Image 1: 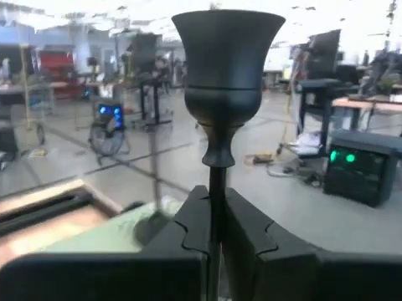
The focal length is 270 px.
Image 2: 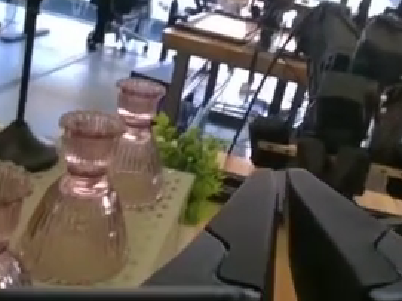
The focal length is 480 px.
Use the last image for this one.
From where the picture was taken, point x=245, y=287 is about 0.2 ft away.
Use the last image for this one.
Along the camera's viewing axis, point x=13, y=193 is 0.7 ft out.
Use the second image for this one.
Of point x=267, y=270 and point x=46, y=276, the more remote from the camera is point x=46, y=276.
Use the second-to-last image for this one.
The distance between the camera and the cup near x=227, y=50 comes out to 0.3 ft.
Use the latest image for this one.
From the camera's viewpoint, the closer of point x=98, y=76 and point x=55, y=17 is point x=98, y=76.
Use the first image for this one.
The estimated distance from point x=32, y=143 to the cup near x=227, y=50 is 14.3 ft.
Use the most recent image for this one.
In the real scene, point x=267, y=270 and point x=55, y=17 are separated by 16.2 ft, point to point.
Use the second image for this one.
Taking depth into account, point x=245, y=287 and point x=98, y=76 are 13.3 ft apart.
